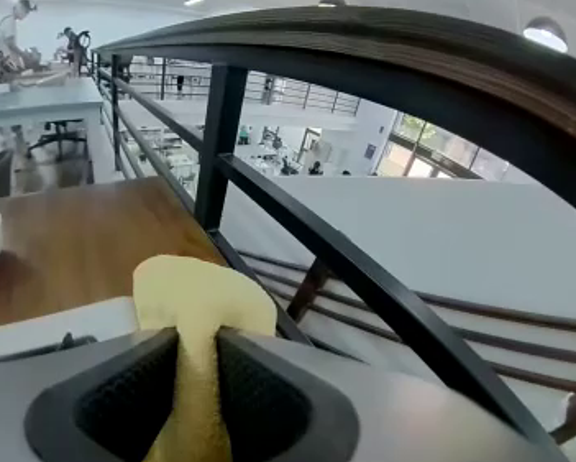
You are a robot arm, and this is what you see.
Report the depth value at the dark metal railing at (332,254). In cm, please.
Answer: 30.1
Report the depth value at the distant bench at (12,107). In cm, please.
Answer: 47.1
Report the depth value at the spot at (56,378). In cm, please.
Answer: 4.4
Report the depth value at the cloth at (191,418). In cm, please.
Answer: 9.6
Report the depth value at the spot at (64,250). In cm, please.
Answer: 20.7
